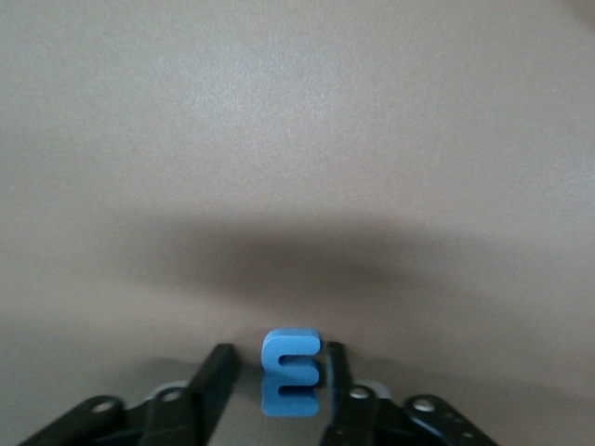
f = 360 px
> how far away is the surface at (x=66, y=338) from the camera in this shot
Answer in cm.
Looks like 15.2cm.
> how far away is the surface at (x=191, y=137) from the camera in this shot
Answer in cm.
Looks like 14.1cm.
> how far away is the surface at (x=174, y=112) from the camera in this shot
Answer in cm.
Looks like 13.9cm.
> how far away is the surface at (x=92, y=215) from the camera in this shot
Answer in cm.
Looks like 14.5cm.
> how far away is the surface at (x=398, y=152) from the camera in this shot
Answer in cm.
Looks like 14.3cm.
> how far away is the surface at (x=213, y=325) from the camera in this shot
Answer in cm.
Looks like 15.3cm.
